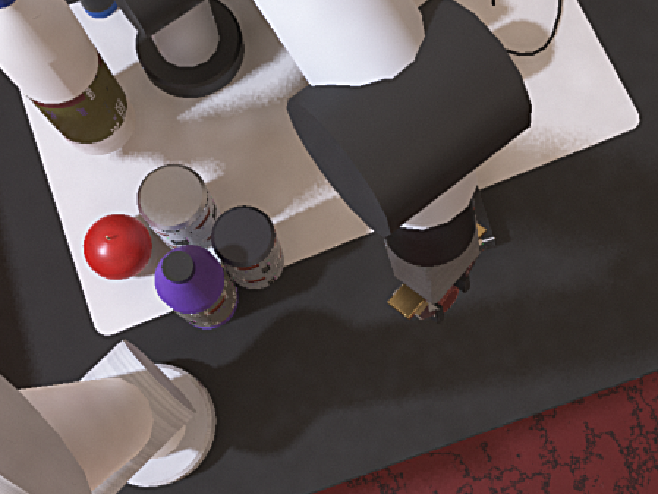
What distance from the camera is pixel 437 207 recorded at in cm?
51.5

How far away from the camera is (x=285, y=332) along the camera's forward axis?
95.9 cm

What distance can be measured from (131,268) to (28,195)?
18.0 centimetres

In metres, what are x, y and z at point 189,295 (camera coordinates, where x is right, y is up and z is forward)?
(-0.136, -0.047, 0.828)

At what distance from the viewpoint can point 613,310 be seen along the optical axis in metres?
0.952

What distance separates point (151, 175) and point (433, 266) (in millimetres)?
408

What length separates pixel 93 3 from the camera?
1027 mm

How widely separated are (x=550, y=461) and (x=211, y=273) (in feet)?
3.742

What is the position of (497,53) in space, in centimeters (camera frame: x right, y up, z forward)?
(9.2, 10.6, 45.0)

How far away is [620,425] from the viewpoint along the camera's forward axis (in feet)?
5.725

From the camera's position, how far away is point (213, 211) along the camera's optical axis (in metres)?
0.930

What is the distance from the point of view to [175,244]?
3.081ft

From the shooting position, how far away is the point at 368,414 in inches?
36.76

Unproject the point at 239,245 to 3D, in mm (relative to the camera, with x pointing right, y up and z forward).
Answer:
(-91, 2, 858)

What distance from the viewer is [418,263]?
23.27 inches
